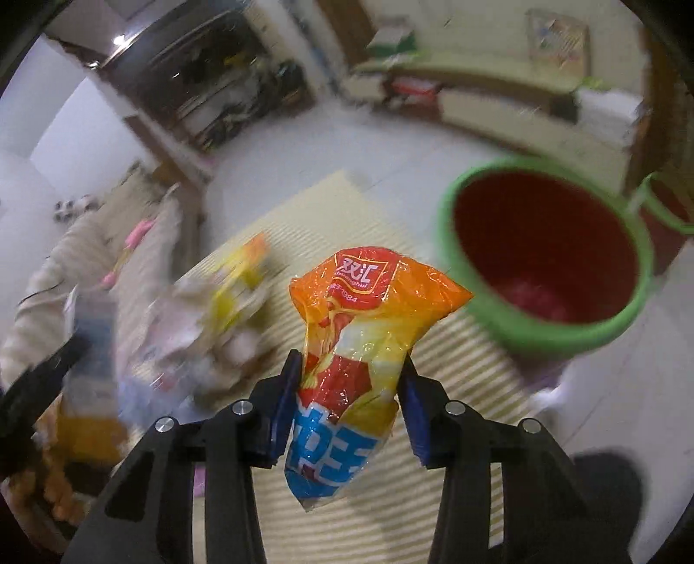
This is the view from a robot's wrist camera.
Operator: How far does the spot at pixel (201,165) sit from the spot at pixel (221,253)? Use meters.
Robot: 2.72
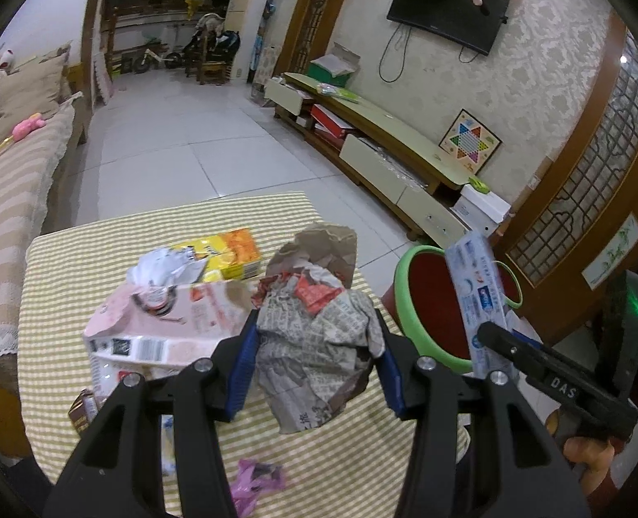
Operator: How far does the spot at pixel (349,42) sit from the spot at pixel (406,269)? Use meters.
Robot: 2.01
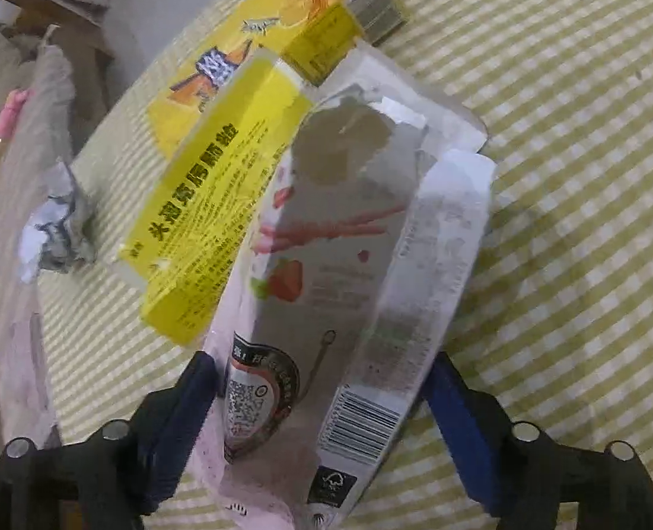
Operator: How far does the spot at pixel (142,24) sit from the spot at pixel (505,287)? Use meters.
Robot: 1.91
